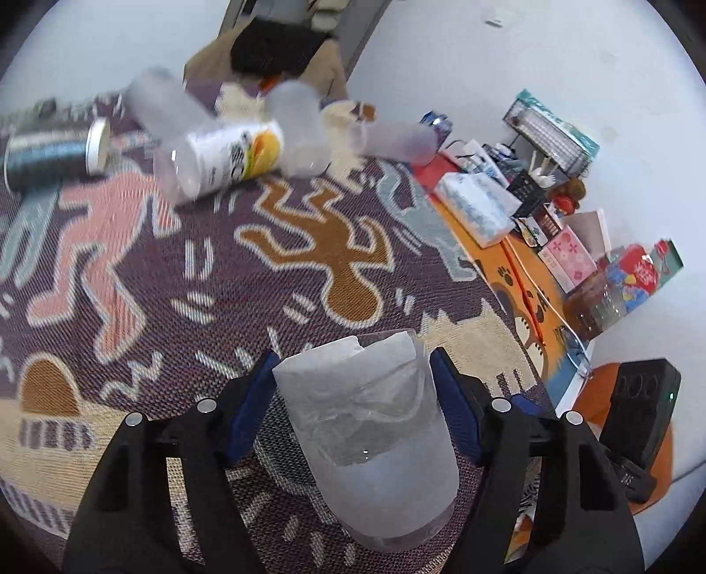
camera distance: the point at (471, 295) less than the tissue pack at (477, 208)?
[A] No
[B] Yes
[B]
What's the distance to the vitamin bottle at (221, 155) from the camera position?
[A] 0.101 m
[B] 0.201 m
[B]
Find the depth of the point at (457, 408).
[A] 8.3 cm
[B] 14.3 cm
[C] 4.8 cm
[A]
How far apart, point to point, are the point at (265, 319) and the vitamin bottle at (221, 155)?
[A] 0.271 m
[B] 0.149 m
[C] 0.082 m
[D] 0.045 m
[B]
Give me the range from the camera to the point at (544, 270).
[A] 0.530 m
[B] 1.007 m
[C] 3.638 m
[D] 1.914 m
[A]
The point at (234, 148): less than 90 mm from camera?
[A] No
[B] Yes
[A]
